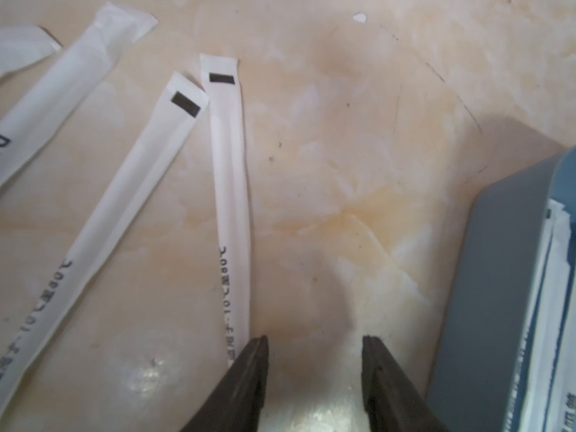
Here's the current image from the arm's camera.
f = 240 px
gripper advance to level with the storage box at (486, 280): 14 mm
the storage box at (486, 280) left or right of hand: right
